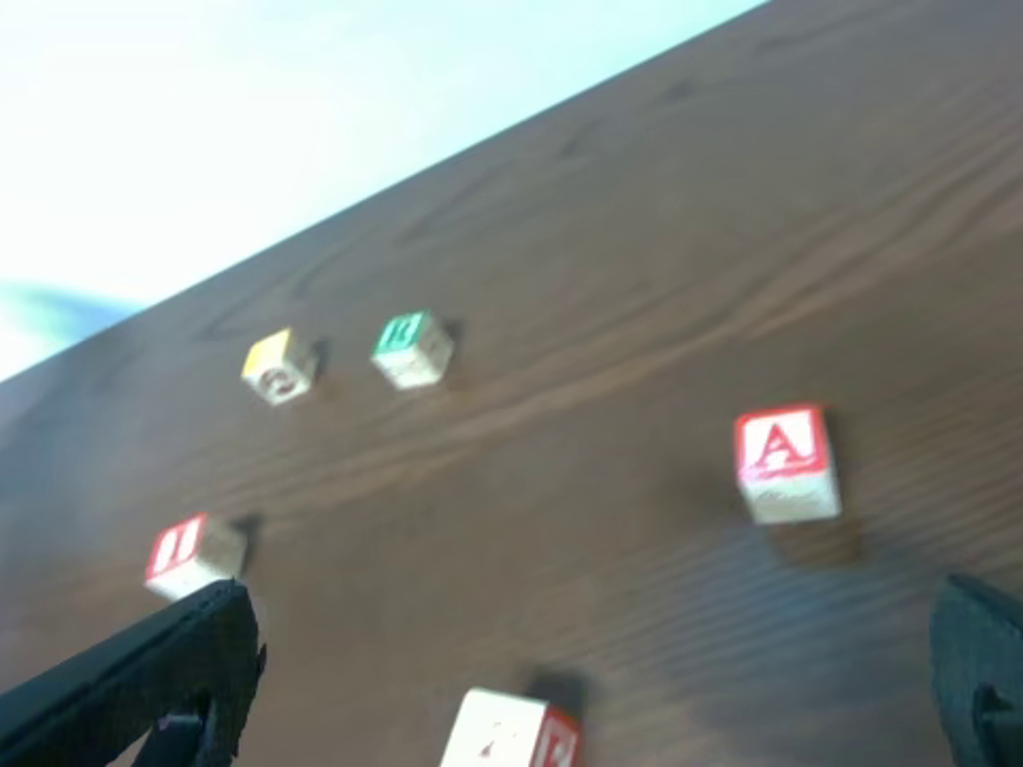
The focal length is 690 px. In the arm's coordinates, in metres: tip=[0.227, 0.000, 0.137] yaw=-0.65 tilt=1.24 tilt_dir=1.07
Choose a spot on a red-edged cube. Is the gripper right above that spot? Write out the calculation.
Red-edged cube: pixel (201, 546)
Where the gripper would land: below the image
Gap right in the image: about -0.259 m
Gap up in the image: about 0.139 m
Image right, in the arm's axes = (cos(yaw), sin(yaw)) = (cos(-0.65), sin(-0.65)) = (0.796, -0.605)
Image up, in the arm's axes = (-sin(yaw), cos(yaw)) = (0.605, 0.796)
Move = gap right * image right + gap up * image up = -0.259 * (0.796, -0.605) + 0.139 * (0.605, 0.796) = (-0.122, 0.267) m
New position = tip + move = (0.227, 0.000) + (-0.122, 0.267) = (0.105, 0.267) m
Distance to move = sqrt((-0.122)^2 + 0.267^2) = 0.294 m
Lined up (within 0.02 m)? 0.294 >= 0.02, so no
